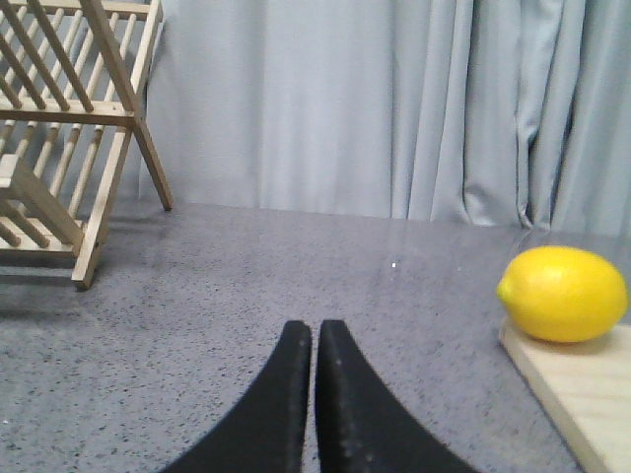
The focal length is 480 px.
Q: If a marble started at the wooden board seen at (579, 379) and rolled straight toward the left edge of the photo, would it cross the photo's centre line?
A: yes
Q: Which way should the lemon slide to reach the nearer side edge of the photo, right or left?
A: right
